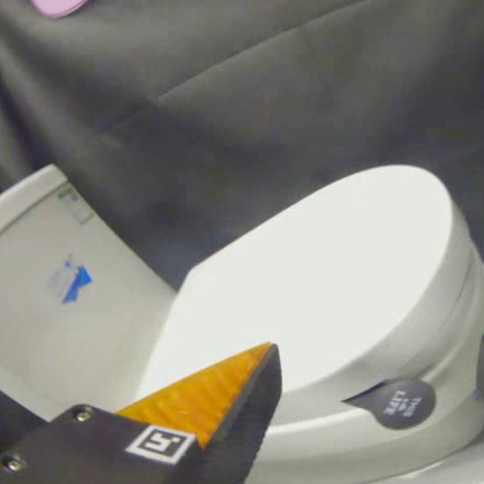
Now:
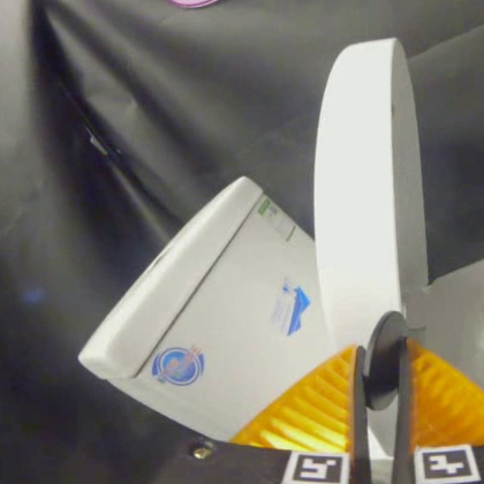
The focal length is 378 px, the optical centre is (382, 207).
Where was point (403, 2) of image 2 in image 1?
[218, 12]
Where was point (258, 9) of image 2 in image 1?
[99, 20]
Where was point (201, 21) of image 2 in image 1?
[56, 29]
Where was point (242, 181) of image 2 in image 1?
[49, 169]
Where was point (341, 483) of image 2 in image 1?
on the gripper
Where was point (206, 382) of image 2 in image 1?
out of view
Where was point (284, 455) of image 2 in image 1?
on the gripper
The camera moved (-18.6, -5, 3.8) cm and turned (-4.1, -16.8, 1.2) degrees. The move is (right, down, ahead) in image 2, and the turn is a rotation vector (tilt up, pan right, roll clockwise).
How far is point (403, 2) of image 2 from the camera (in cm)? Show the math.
Match in image 1: (218, 12)
Lens distortion: too large to triangulate
Estimated depth ≈ 56.7 cm
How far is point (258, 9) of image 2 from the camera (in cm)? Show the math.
Match in image 1: (99, 20)
Lens distortion: too large to triangulate
Estimated depth ≈ 59.2 cm
